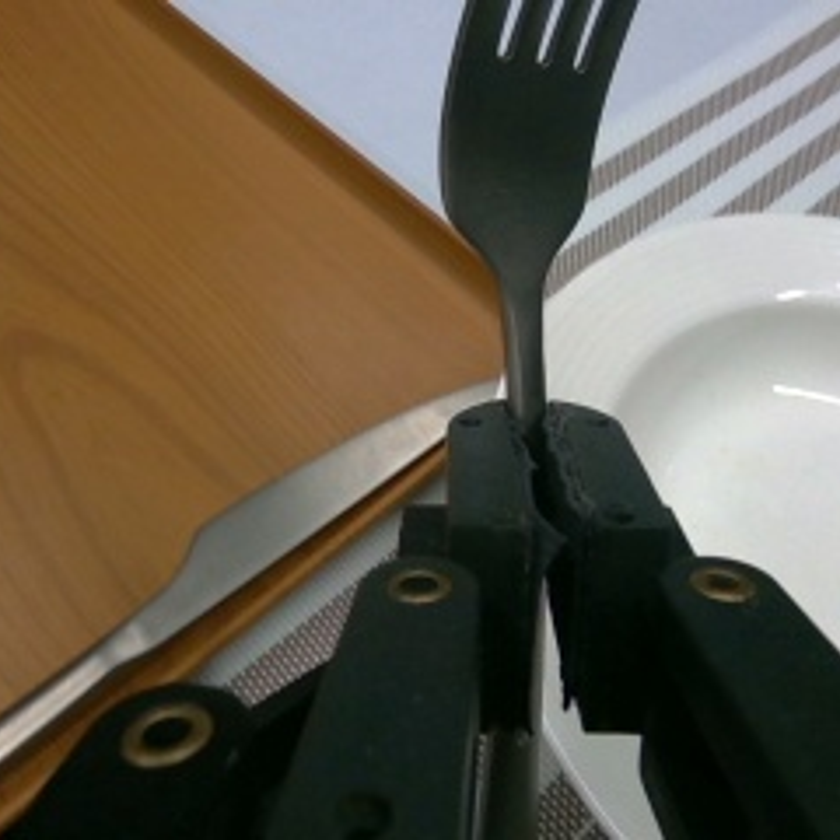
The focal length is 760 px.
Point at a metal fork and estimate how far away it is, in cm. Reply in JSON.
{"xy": [533, 57], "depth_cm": 9.7}
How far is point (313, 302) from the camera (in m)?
0.239
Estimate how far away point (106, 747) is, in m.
0.056
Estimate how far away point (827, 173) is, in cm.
30.6
